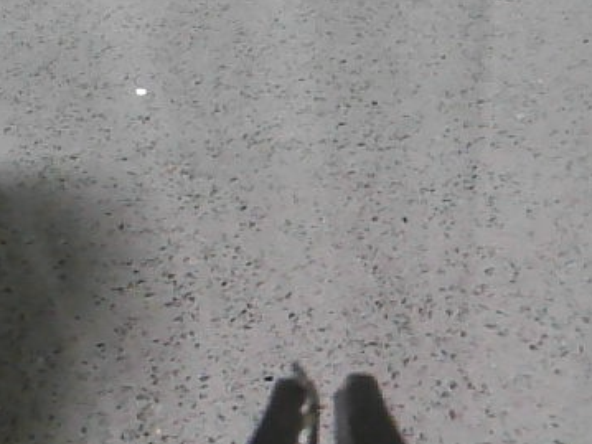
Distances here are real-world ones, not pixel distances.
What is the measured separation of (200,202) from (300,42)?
123 millimetres

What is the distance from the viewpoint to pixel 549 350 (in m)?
0.250

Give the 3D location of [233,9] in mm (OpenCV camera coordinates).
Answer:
(-34, -115, 436)

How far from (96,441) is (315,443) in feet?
0.553

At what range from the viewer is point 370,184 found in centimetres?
31.8

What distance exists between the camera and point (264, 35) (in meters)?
0.412

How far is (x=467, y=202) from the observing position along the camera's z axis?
1.001ft

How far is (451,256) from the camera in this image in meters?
0.285

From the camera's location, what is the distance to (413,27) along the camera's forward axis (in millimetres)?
404

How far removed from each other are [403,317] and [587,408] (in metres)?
0.063

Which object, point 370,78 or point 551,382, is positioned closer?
point 551,382

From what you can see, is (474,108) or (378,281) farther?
(474,108)

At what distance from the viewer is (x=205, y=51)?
40.5cm

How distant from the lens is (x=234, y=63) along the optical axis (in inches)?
15.55

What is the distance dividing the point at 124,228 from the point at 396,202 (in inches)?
4.15

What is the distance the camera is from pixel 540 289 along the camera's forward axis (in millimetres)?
269

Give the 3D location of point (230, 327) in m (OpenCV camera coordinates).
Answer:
(-0.022, 0.035, 0.271)

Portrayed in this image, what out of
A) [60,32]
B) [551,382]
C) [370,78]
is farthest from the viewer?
[60,32]

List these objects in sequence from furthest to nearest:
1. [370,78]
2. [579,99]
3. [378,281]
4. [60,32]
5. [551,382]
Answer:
[60,32], [370,78], [579,99], [378,281], [551,382]

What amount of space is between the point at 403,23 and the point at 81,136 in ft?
0.552

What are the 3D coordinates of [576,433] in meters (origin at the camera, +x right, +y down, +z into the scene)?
(0.079, 0.060, 0.228)

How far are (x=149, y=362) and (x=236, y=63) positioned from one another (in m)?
0.181
